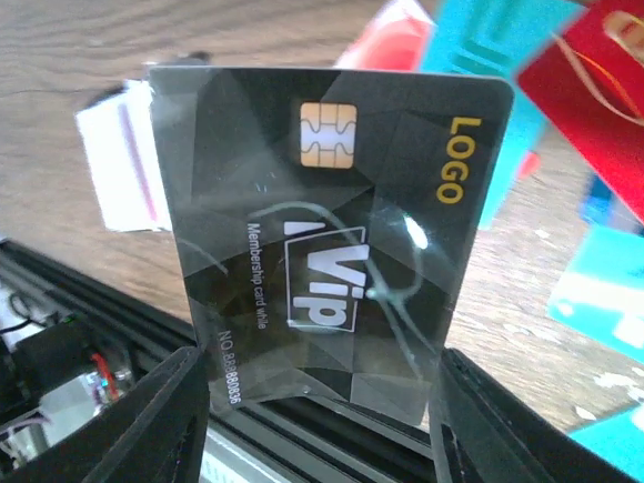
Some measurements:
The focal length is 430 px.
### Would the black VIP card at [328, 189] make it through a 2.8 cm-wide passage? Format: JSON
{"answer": false}

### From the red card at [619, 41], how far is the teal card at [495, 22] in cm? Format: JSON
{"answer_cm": 3.9}

